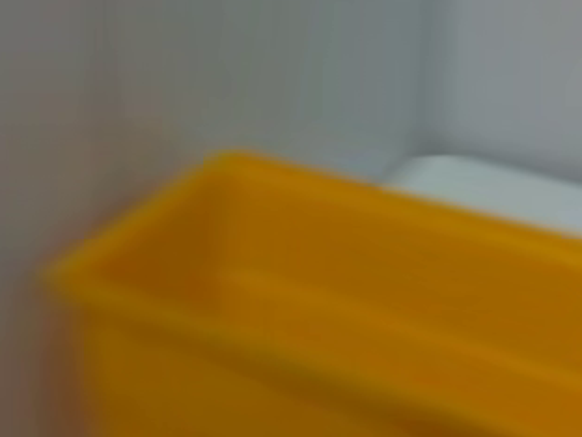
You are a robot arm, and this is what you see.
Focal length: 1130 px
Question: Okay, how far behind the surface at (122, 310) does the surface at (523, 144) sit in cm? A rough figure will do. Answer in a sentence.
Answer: My estimate is 43 centimetres.

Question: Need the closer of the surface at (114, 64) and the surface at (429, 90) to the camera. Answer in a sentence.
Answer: The surface at (114, 64) is closer.

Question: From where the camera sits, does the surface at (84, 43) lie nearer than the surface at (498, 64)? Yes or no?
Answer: yes

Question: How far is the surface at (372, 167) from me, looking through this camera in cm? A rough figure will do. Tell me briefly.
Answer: Estimated at 73 centimetres.

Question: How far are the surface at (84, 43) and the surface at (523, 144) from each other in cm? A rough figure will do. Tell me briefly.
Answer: approx 49 centimetres

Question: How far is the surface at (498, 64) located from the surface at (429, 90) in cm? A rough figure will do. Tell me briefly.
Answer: Looks like 7 centimetres.

